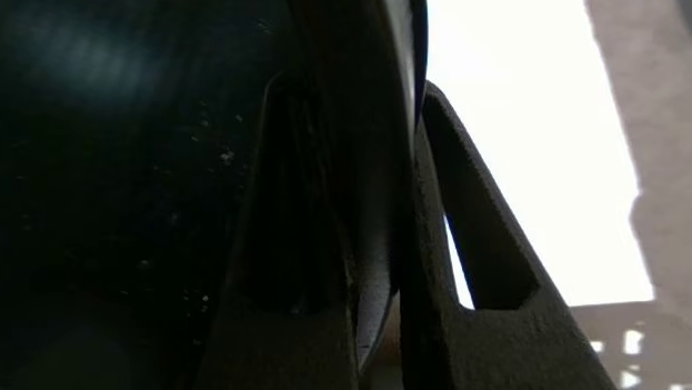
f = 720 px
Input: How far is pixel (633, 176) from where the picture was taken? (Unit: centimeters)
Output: The camera is 50.3 centimeters from pixel (633, 176).
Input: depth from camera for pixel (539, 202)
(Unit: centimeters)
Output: 52.2 centimeters, roughly.
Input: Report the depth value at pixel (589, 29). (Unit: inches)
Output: 16.7 inches from the camera.
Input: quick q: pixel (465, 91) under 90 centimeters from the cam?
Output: Yes.
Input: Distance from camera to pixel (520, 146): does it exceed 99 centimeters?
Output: No.
